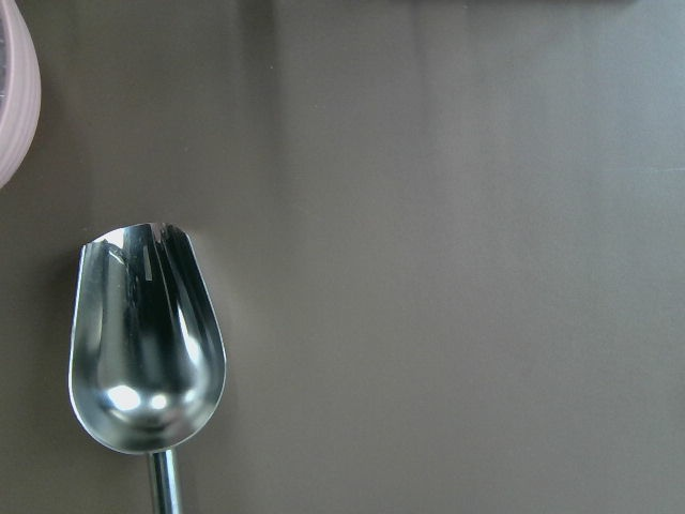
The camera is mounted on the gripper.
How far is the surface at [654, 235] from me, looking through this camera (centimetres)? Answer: 38.4 cm
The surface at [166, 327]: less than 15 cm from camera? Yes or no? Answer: no
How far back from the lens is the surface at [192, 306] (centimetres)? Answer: 33.0 cm
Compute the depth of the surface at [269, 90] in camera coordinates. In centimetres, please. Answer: 35.4 cm
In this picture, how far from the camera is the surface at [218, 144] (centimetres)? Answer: 35.1 cm
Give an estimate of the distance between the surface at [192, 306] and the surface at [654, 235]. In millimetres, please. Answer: 350 mm
